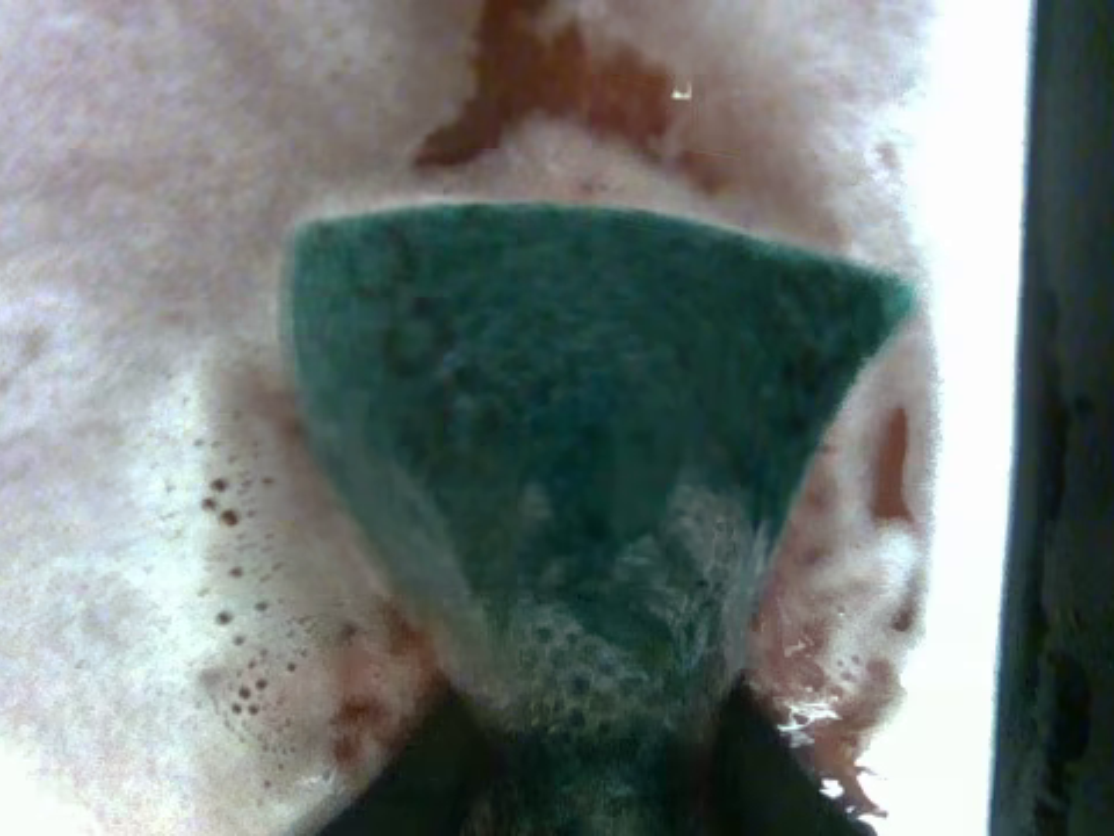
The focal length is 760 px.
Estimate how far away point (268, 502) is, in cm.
9.6
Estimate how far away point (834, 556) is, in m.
0.106
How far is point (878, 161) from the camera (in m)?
0.104
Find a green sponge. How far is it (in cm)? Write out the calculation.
Pixel: (579, 368)
Opposite edges: (485, 721), (620, 209)
Size in pixels = sqrt((620 - 485)^2 + (721 - 209)^2) = 529 px
Physical size: about 6.0 cm
Depth = focal length * physical size / size in pixels = 760 * 6.0 / 529 = 8.6 cm
